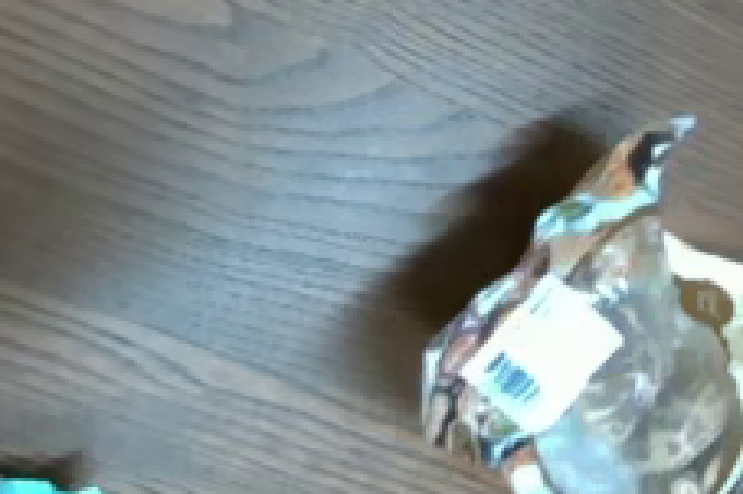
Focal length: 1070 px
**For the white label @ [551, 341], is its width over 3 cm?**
Yes.

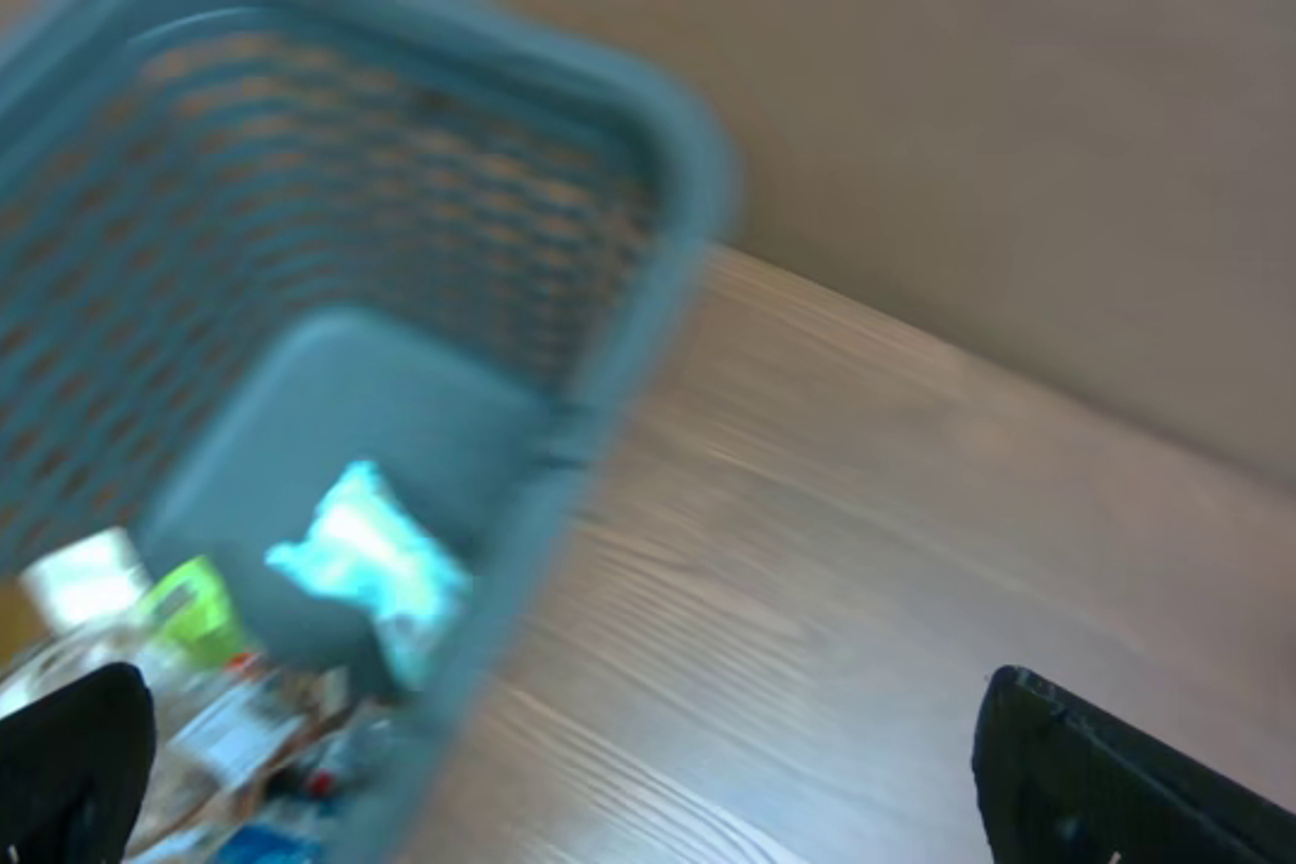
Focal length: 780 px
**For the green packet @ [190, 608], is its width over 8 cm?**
No.

